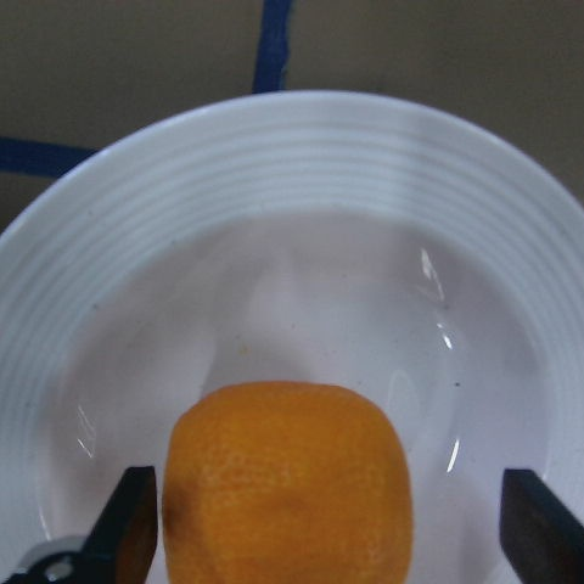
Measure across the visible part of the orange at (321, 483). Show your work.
Actual size ≈ 7.5 cm
Endpoints: (164, 483), (409, 483)
Apparent size = 409 - 164 = 245 px
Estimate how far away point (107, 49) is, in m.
0.179
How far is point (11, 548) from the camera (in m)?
0.183
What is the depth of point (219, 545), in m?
0.152
